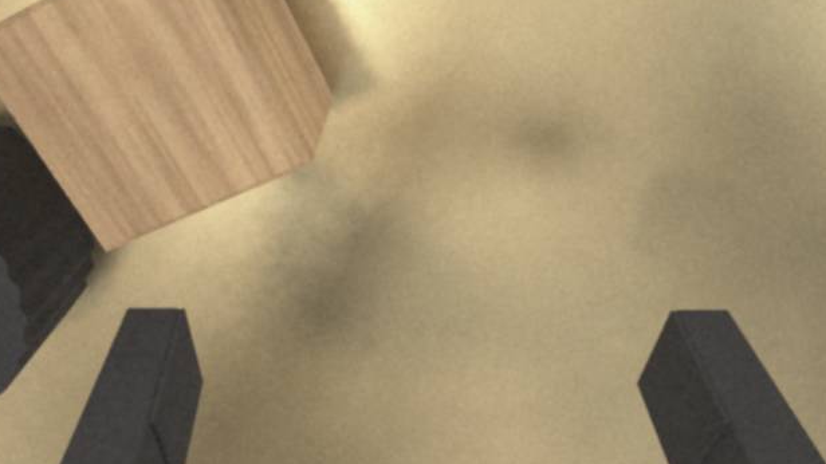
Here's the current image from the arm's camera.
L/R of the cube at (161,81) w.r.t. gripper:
Left
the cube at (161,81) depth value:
9 cm
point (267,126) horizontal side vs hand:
Left
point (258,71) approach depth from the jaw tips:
2 cm
